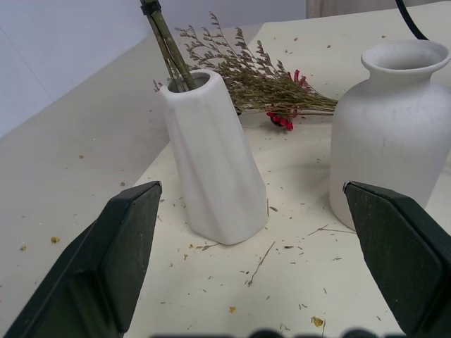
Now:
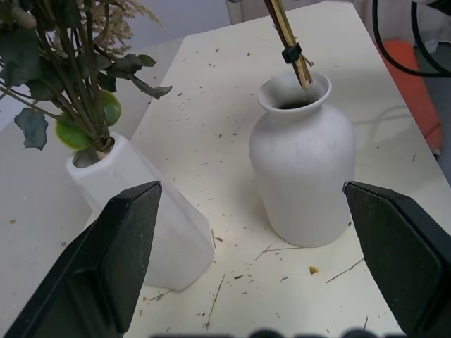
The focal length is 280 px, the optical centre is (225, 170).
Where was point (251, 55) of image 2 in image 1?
[332, 47]
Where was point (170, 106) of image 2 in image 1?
hidden
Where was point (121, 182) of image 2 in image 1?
[208, 115]
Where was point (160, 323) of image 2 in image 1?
[202, 271]
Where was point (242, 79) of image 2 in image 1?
[319, 69]
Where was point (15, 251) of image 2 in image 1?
[78, 182]
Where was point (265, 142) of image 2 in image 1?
[357, 107]
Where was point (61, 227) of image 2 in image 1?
[121, 170]
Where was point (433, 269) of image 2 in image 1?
on the gripper
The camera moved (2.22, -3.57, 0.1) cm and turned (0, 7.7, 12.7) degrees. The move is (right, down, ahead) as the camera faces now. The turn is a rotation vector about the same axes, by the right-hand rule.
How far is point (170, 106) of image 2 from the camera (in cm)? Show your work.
In image 1: hidden, so can't triangulate
Depth by eye ≈ 46.5 cm
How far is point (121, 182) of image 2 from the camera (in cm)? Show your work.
In image 1: (208, 115)
Lens distortion: small
Without the rotation = (208, 115) rotated by (0, -7.7, -12.7) degrees = (158, 123)
Shift in y = 123 - 182 = -59 px
Pixels from centre = 123 - 170 = -47 px
Depth = (focal length * move down - pixels from centre * move ahead) / shift = (280 * (-3.57) - (-47) * 0.1) / (-59) = (-999.6 - (-4.7)) / (-59) = -994.9 / (-59) = 16.9 cm
